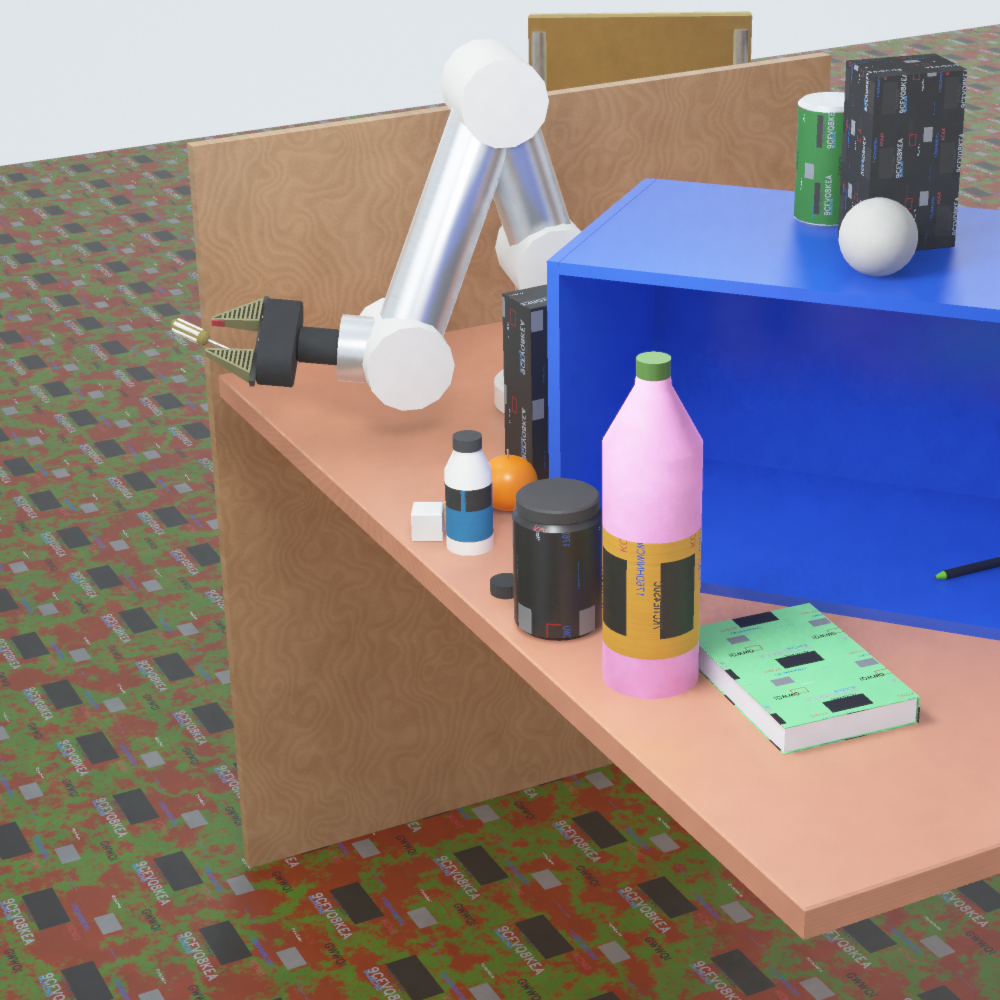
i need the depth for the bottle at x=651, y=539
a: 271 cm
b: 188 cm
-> b
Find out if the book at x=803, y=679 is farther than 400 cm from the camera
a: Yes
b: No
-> b
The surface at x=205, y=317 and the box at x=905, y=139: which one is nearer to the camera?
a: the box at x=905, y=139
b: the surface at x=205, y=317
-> a
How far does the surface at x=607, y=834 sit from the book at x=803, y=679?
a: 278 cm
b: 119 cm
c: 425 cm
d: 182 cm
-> b
